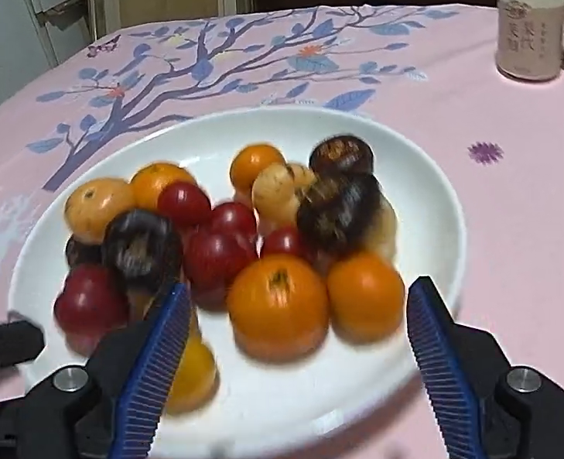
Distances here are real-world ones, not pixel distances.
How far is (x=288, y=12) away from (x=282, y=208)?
0.453 m

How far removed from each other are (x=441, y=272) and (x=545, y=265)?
0.073 meters

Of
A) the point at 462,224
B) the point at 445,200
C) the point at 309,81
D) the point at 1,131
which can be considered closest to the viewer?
the point at 462,224

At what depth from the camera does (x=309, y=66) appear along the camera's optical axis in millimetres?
470

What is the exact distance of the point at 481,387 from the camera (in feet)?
0.266

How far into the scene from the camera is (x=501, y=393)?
0.253 ft

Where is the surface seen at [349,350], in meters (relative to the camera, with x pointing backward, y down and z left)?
(-0.217, 0.057, -0.031)

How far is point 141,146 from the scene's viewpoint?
339mm

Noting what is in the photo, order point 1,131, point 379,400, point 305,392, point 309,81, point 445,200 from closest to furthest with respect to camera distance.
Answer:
point 379,400, point 305,392, point 445,200, point 309,81, point 1,131

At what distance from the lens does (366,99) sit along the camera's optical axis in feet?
1.320

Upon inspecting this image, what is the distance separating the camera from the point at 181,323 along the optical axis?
4.60 inches

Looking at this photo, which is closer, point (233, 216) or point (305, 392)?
point (305, 392)

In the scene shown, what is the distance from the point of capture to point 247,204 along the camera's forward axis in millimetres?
294

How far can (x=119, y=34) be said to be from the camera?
2.224 ft

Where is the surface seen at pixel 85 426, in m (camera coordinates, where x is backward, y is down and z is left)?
(-0.073, 0.035, 0.034)

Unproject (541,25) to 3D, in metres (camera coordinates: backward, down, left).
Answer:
(-0.342, -0.172, -0.227)

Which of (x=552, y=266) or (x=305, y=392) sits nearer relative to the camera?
(x=305, y=392)

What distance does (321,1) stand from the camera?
4.099ft

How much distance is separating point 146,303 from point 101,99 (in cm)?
35.8

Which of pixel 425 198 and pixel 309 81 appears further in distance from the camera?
pixel 309 81

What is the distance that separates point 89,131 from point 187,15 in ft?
3.485

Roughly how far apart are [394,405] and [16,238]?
0.304m

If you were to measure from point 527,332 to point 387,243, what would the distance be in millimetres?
85
